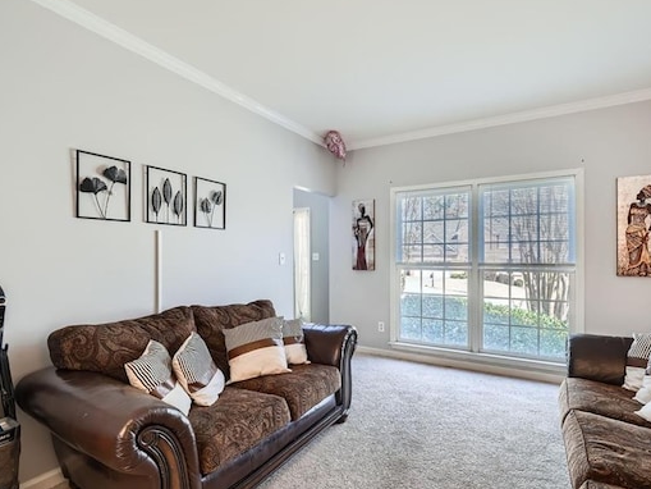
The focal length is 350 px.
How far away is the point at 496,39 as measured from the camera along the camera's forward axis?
2310mm

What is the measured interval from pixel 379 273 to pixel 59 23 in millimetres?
3549

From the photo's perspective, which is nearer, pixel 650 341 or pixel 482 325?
pixel 650 341

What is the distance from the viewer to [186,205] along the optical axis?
2.75 m

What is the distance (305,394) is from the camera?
212cm

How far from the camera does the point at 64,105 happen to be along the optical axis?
2.10 meters

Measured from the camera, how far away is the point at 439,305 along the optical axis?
4007 mm

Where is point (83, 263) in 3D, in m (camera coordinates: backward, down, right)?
(-2.15, 0.11, -1.44)

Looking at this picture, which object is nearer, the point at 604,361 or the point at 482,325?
the point at 604,361

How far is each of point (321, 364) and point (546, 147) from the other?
9.98 feet

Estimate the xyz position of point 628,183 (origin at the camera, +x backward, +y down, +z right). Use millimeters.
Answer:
(-3033, -549, 2754)

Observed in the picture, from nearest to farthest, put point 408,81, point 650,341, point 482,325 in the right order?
point 650,341 < point 408,81 < point 482,325

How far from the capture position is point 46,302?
1.99m

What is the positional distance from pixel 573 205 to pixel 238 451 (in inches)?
141

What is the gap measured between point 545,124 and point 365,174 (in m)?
2.01

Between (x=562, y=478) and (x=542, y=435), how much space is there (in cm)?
50

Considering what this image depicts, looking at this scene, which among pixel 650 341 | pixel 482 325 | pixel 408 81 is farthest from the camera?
pixel 482 325

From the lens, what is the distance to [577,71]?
2.70 meters

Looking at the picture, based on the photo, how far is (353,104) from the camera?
3.39 m

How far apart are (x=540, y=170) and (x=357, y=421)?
9.73 ft

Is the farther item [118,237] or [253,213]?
[253,213]

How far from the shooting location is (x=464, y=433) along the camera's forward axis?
2380mm

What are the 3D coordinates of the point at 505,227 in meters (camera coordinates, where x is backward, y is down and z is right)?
(-3.63, -0.18, 1.94)
